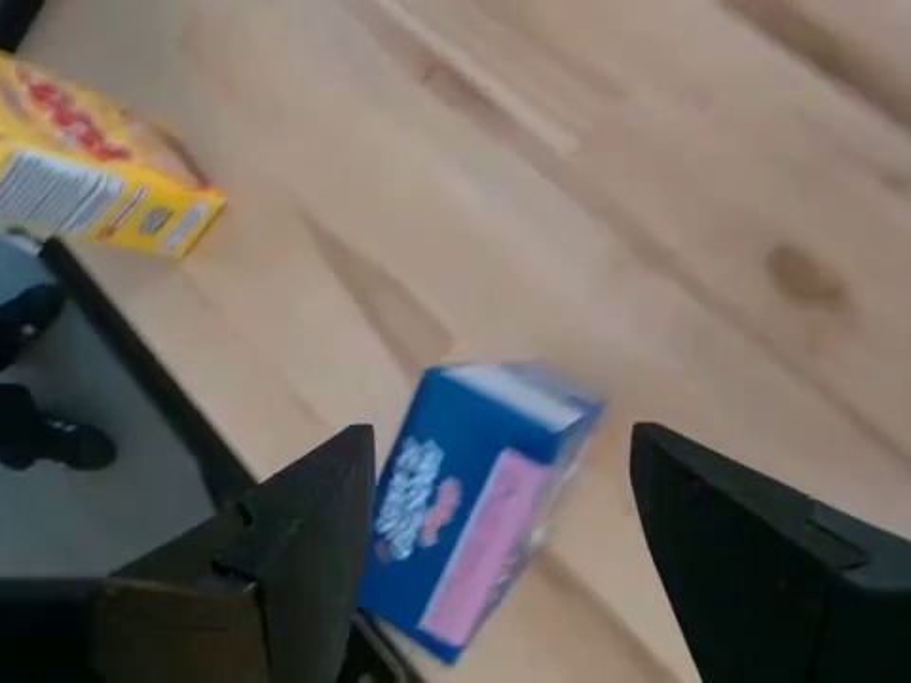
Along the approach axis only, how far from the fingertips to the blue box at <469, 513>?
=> around 1.7 in
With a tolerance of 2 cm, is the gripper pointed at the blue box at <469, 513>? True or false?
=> false
